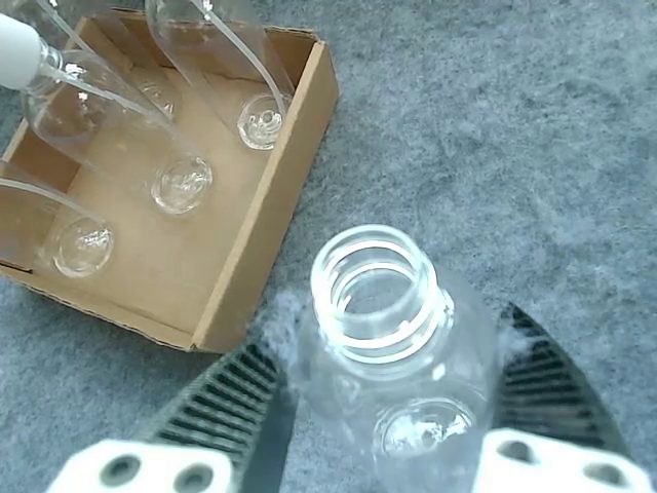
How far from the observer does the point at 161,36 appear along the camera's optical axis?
0.594 ft

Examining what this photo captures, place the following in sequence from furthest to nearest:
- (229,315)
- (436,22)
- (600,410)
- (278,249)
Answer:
(436,22)
(278,249)
(229,315)
(600,410)

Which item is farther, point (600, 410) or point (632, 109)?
point (632, 109)

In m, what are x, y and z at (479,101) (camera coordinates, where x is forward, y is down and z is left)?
(0.236, -0.073, -0.077)

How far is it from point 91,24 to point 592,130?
10.95 inches

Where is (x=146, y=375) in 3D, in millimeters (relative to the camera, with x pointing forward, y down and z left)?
(234, 66, 92)

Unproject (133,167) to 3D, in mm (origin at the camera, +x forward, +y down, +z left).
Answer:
(275, -45, 115)

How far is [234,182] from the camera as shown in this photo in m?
0.254

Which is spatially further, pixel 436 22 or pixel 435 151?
pixel 436 22

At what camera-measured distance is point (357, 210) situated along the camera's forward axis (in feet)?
0.766

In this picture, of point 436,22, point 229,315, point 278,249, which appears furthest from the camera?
point 436,22

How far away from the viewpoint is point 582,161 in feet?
0.703

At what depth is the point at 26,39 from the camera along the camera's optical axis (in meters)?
0.155

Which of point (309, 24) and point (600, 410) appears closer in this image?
point (600, 410)

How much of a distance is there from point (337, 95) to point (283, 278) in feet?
0.339

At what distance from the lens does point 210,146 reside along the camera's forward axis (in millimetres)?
266

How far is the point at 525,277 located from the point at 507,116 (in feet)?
0.268

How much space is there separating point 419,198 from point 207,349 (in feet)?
0.396

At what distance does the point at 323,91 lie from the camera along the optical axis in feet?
0.761

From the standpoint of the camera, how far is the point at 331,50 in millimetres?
268

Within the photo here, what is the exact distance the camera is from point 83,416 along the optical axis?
23.5 centimetres

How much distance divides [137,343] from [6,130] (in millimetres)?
192

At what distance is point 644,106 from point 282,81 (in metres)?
0.171
